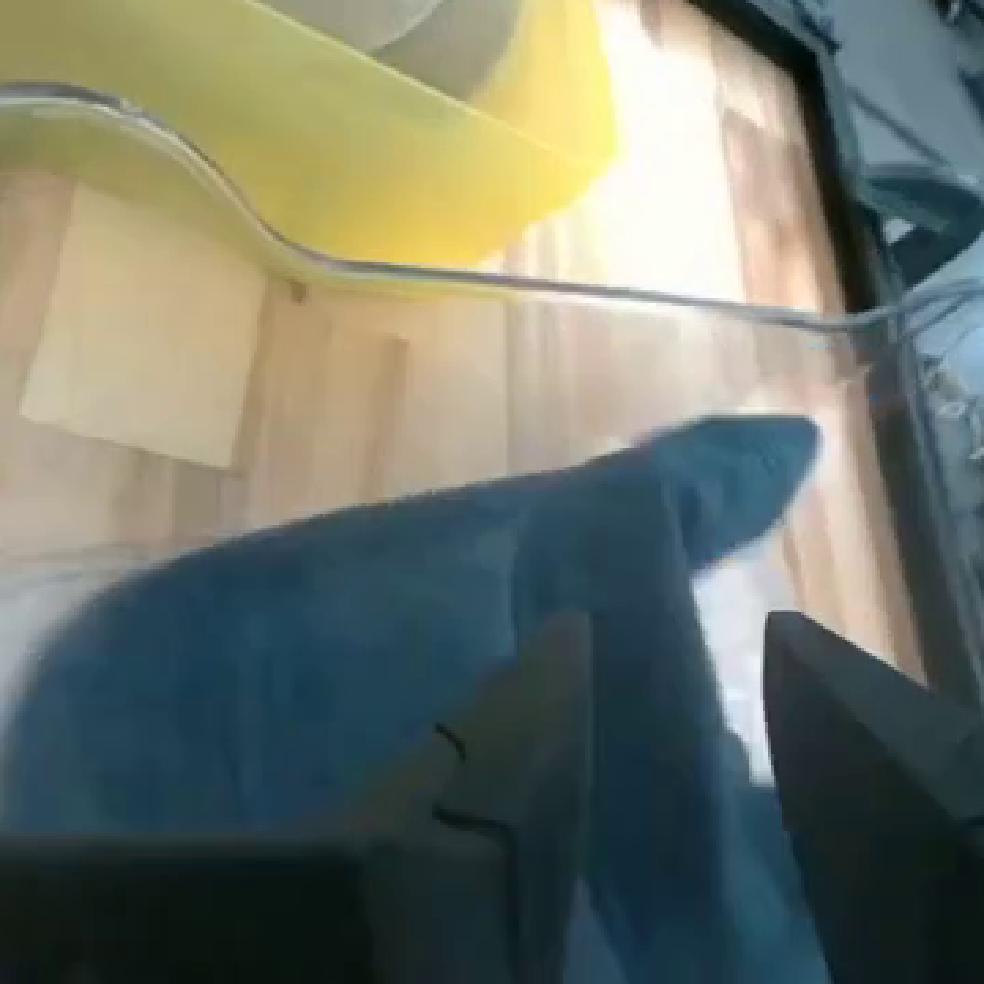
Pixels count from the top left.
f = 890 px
Q1. pointing at the yellow bin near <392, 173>: required horizontal and vertical move
A) right: 60 mm; down: 53 mm
B) left: 60 mm; up: 53 mm
C) left: 60 mm; down: 53 mm
D) right: 60 mm; up: 53 mm
A1. B)

Q2. How far from the camera would you say the yellow bin is?
A) 116 mm
B) 207 mm
A2. B)

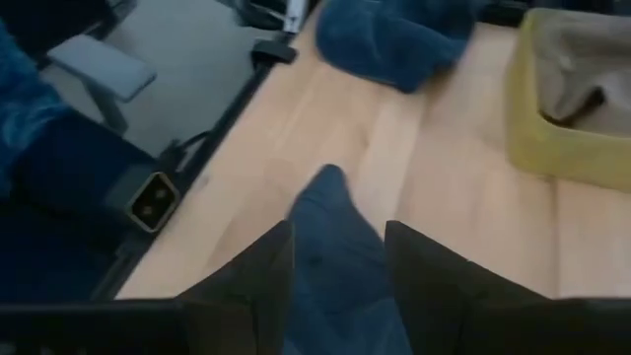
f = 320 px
Q3. pointing at the blue cloth near <390, 39>: required horizontal and vertical move
A) left: 77 mm; up: 76 mm
B) right: 77 mm; up: 76 mm
C) left: 77 mm; down: 76 mm
D) right: 77 mm; down: 76 mm
A3. B)

Q4. How far from the camera would you say the yellow bin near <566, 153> is?
A) 127 mm
B) 602 mm
C) 277 mm
D) 1308 mm
A4. C)

